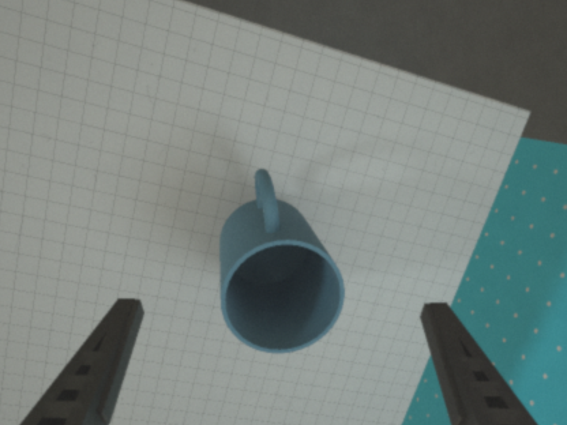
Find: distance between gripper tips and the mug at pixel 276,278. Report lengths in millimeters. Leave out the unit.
285
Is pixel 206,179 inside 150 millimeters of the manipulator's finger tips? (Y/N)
N
